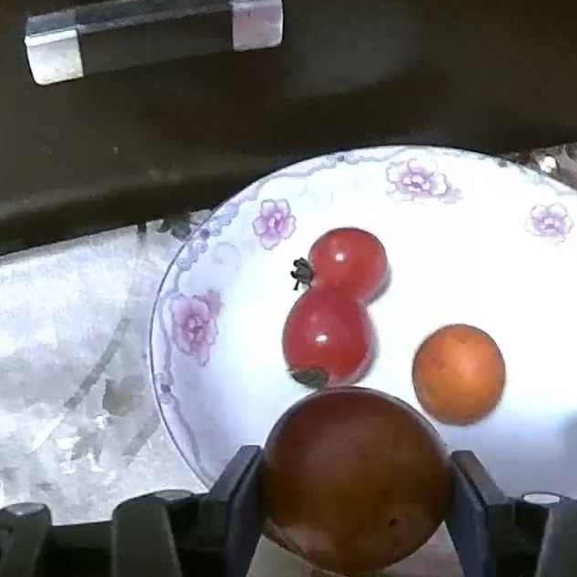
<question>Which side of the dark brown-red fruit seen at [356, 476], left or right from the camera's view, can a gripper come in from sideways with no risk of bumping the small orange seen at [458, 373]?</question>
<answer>Left</answer>
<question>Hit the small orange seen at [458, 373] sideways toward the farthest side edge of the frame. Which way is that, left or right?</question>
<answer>Left</answer>
